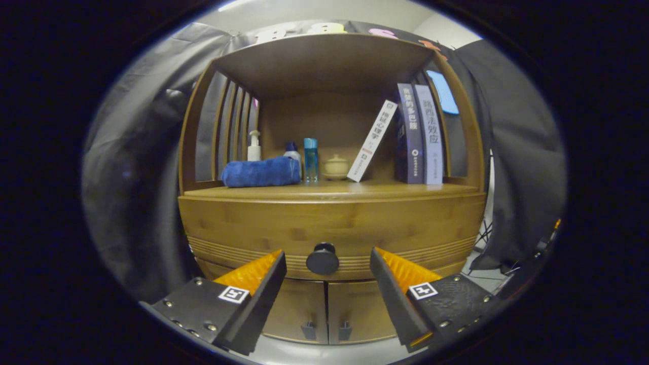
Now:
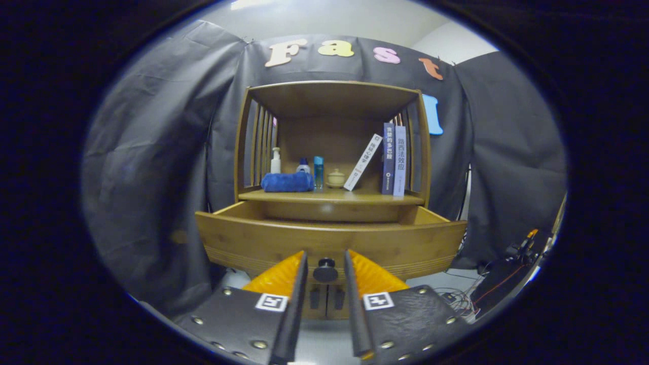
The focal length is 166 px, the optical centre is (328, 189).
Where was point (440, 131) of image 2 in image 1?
[457, 111]
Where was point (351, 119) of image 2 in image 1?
[352, 94]
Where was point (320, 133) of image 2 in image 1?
[312, 112]
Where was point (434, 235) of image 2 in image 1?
moved
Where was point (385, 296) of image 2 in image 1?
on the gripper
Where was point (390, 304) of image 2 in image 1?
on the gripper
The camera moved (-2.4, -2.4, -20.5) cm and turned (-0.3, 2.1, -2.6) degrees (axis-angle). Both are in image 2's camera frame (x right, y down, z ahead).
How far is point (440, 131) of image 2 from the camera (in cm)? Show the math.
In image 1: (457, 111)
Lens distortion: too large to triangulate
Depth ≈ 79.1 cm
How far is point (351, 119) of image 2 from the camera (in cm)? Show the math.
In image 1: (352, 94)
Lens distortion: too large to triangulate
Depth ≈ 73.4 cm
